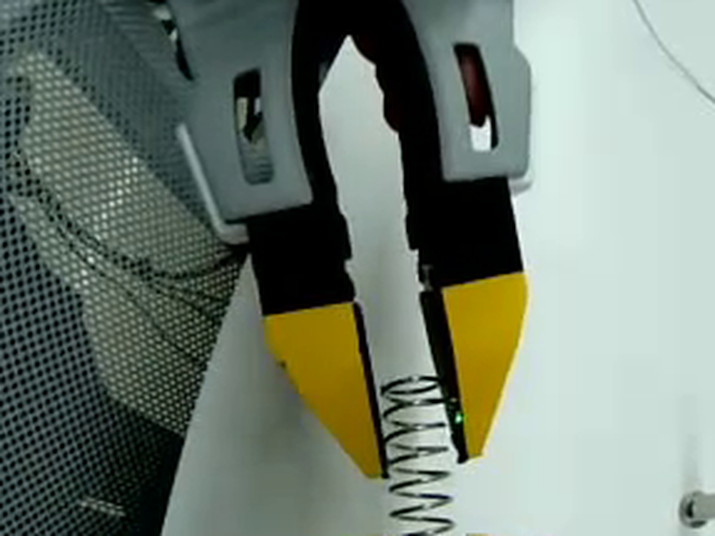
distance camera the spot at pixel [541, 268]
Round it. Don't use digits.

Nine inches

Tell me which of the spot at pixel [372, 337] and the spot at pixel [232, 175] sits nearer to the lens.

The spot at pixel [232, 175]

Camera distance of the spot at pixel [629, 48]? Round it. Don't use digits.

Thirteen inches

